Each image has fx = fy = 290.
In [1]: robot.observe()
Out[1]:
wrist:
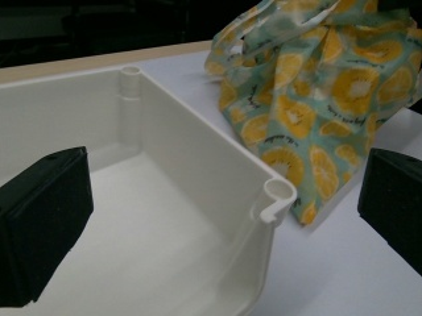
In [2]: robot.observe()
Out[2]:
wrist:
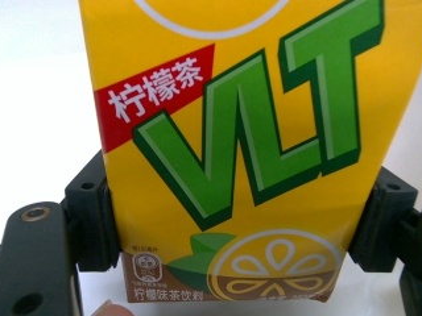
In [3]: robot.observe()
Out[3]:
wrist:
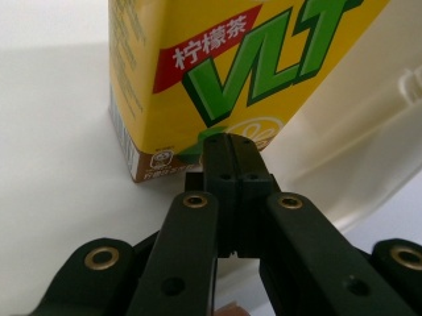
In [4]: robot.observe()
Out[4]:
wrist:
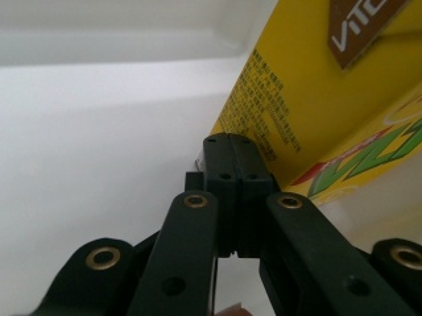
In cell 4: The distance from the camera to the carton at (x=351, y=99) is 6 cm.
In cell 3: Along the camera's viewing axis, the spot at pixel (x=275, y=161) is 14 cm out.
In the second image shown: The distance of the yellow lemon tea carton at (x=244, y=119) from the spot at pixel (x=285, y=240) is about 4 cm.
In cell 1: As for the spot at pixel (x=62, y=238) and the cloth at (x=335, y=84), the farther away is the cloth at (x=335, y=84).
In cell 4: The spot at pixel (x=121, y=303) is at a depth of 5 cm.
